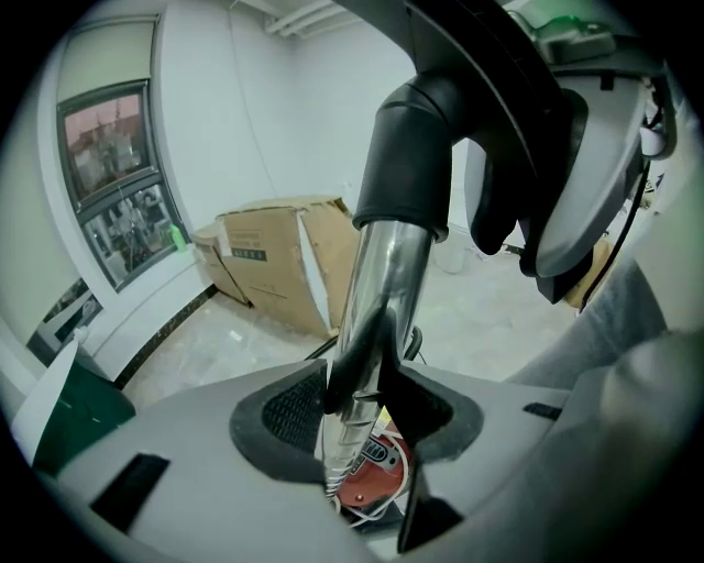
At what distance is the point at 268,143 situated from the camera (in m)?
1.262

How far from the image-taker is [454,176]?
4.516ft

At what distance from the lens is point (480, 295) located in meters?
1.046

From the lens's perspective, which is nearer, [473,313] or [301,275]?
[301,275]

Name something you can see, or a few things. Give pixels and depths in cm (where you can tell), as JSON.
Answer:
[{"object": "black cuff", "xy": [407, 153]}, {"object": "chrome vacuum wand", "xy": [378, 287], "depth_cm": 8.0}]

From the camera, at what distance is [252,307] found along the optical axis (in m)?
1.046

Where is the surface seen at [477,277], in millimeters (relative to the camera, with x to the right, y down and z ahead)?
(1014, -1, 1201)

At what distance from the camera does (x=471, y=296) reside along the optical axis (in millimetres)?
1047

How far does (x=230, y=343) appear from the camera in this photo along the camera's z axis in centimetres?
82.4

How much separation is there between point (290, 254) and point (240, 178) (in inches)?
49.95

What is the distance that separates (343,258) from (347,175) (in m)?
1.469

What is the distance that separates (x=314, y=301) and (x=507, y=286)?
147.9 centimetres

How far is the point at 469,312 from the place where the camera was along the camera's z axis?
3.071 ft

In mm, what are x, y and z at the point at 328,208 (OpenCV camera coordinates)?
(-107, -275, 623)

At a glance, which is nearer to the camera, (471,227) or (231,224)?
(471,227)

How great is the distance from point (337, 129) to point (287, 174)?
74.4 cm

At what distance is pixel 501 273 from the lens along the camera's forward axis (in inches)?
48.05

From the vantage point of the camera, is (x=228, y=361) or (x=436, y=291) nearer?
(x=228, y=361)
